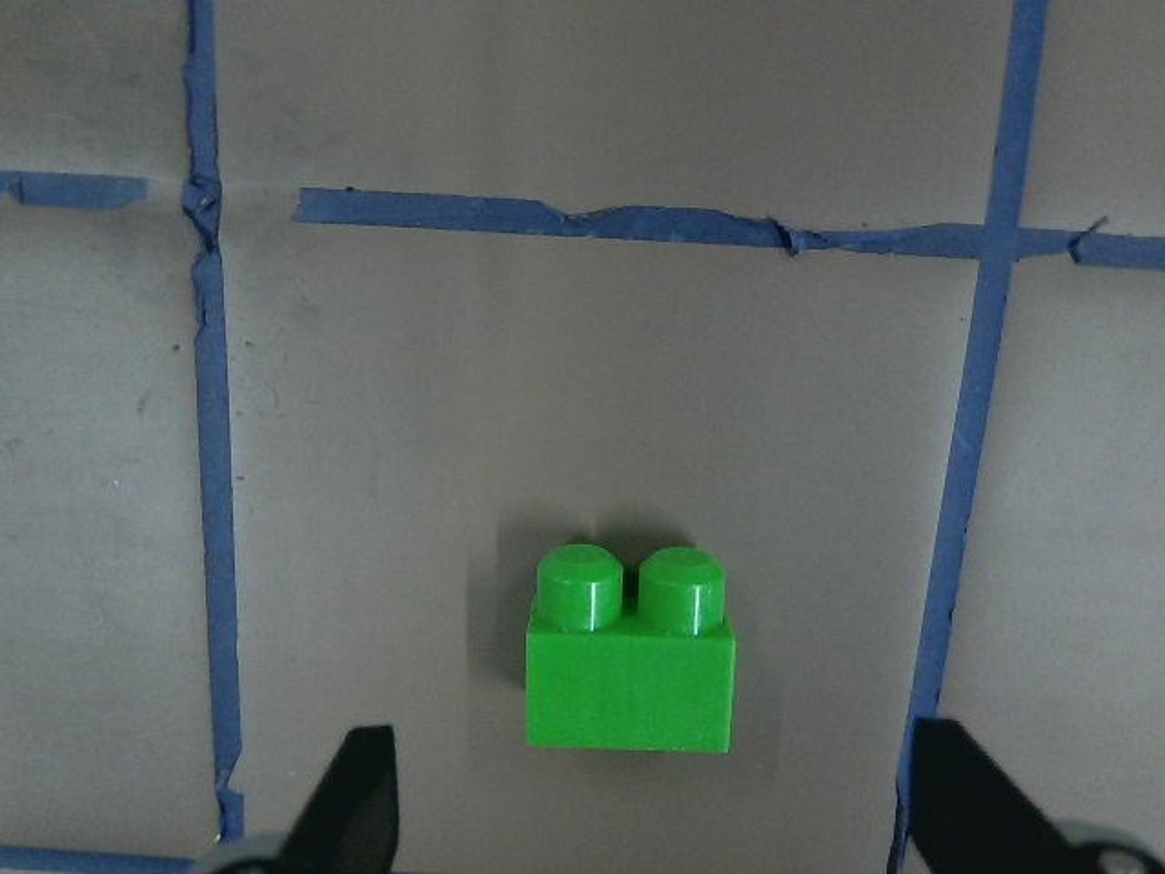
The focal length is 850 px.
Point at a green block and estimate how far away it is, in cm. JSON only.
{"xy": [625, 674], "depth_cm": 25.3}
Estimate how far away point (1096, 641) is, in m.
0.28
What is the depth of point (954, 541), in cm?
27.6
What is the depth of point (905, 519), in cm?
27.5
